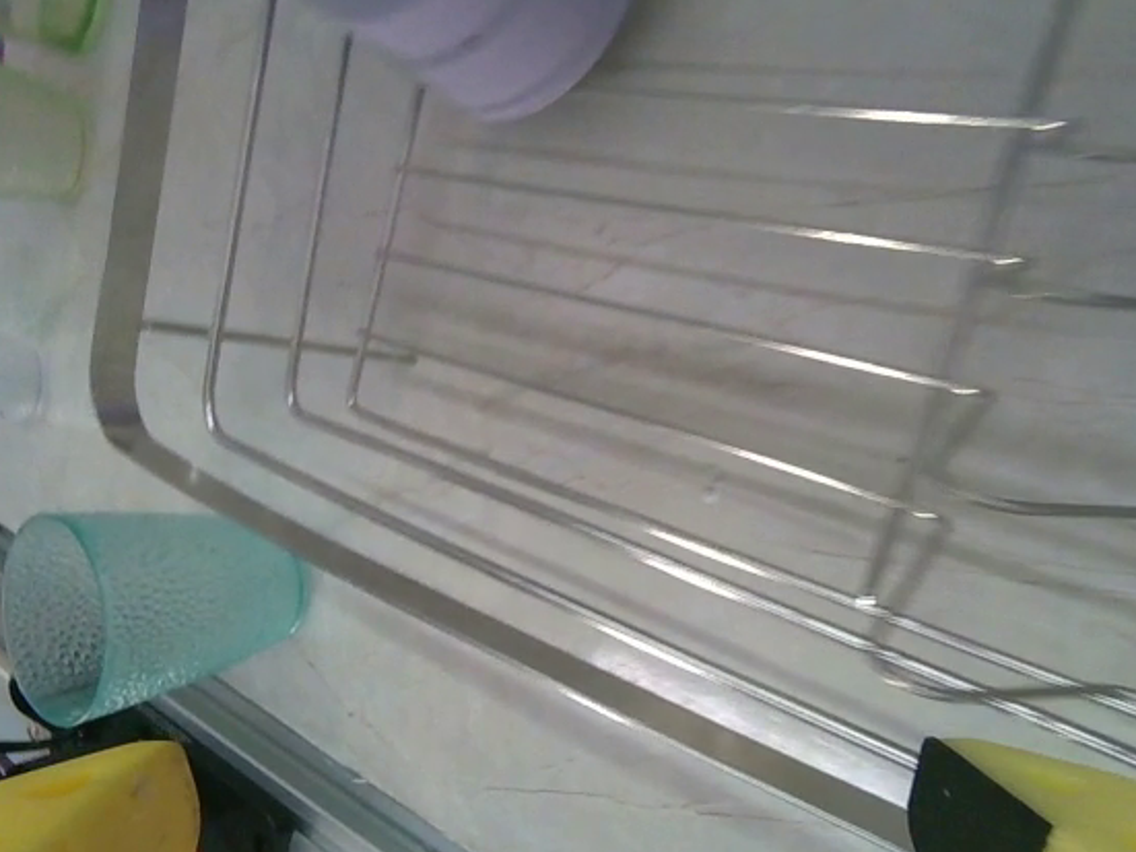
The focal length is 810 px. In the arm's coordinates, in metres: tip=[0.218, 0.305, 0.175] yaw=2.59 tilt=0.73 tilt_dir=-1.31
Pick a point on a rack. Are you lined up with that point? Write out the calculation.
Rack: pixel (539, 221)
Spot straight below the gripper: (862, 605)
Offset right in the picture ≈ -0.104 m
Offset up in the picture ≈ 0.127 m
Picture right, in the arm's axes = (cos(yaw), sin(yaw)) = (cos(2.59), sin(2.59)) = (-0.852, 0.524)
Picture up, in the arm's axes = (-sin(yaw), cos(yaw)) = (-0.524, -0.852)
Move = offset right · picture right + offset up · picture up = -0.104 · (-0.852, 0.524) + 0.127 · (-0.524, -0.852) = (0.022, -0.163) m
New position = tip + move = (0.218, 0.305) + (0.022, -0.163) = (0.240, 0.142) m
Length of the move = √(0.022² + (-0.163)²) = 0.164 m
Lined up (within 0.02 m)? 0.164 ≥ 0.02, so no
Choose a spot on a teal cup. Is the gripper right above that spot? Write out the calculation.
Teal cup: pixel (126, 607)
Spot straight below the gripper: (862, 605)
Offset right in the picture ≈ -0.217 m
Offset up in the picture ≈ -0.004 m
Picture right, in the arm's axes = (cos(yaw), sin(yaw)) = (cos(2.59), sin(2.59)) = (-0.852, 0.524)
Picture up, in the arm's axes = (-sin(yaw), cos(yaw)) = (-0.524, -0.852)
Move = offset right · picture right + offset up · picture up = -0.217 · (-0.852, 0.524) + (-0.004) · (-0.524, -0.852) = (0.187, -0.110) m
New position = tip + move = (0.218, 0.305) + (0.187, -0.110) = (0.405, 0.195) m
Length of the move = √(0.187² + (-0.110)²) = 0.217 m
Lined up (within 0.02 m)? 0.217 ≥ 0.02, so no
